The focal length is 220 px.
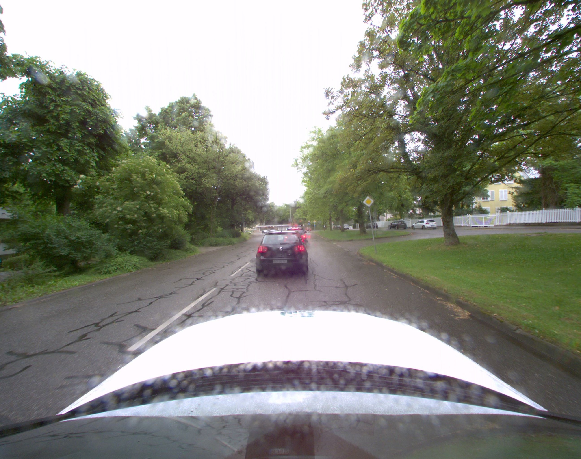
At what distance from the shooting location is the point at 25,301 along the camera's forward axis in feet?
18.1

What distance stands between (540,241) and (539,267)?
5.72 m

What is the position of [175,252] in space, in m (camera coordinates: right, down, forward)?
(-7.27, 1.47, 13.24)

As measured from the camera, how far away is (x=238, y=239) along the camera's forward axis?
90.0 feet

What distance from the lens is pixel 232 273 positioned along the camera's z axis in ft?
24.6

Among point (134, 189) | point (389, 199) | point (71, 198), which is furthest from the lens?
point (389, 199)

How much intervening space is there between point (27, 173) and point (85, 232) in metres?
5.98

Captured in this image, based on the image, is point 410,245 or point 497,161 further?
point 410,245

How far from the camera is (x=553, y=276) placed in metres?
5.16

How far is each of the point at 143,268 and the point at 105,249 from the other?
5.32 ft

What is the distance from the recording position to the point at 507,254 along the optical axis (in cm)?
789

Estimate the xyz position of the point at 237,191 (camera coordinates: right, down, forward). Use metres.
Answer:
(-7.52, -4.78, 28.47)

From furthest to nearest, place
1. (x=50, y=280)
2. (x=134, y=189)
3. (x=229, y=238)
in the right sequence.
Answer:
(x=229, y=238) → (x=134, y=189) → (x=50, y=280)

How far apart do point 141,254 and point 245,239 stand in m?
21.7

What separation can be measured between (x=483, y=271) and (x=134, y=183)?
1425 cm

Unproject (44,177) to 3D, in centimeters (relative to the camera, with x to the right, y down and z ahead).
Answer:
(-1319, -262, 1144)

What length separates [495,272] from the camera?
237 inches

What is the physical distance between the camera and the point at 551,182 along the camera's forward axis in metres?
21.6

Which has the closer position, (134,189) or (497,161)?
(497,161)

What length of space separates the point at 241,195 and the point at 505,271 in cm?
3051

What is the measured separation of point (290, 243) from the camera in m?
6.76

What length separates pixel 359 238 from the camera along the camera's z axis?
2225 cm
